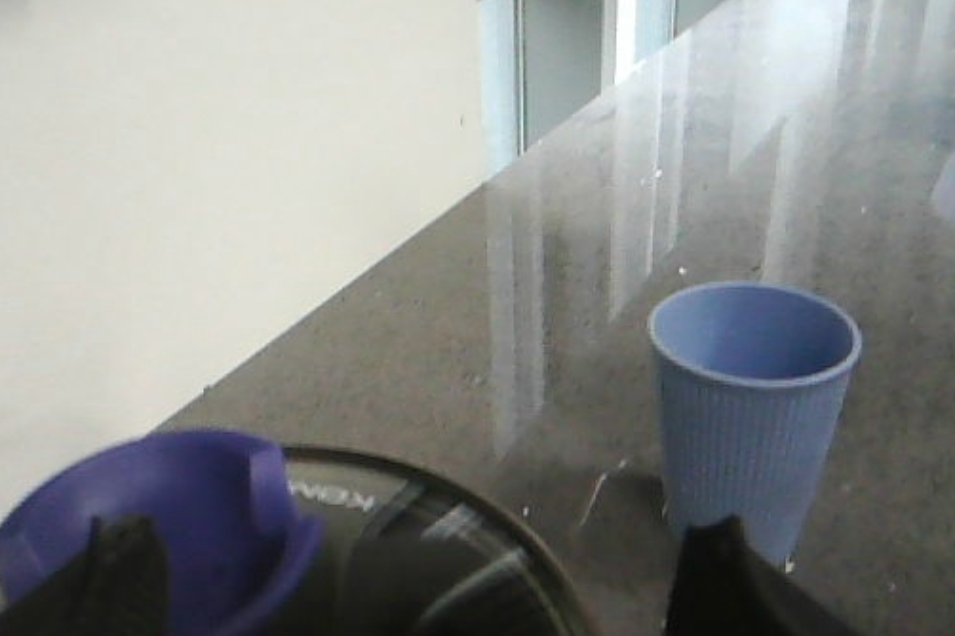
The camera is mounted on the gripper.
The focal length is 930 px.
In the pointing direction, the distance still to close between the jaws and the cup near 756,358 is 29 cm.
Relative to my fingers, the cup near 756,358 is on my right.
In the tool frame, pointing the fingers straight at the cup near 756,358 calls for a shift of 15 cm to the right and 9 cm down.
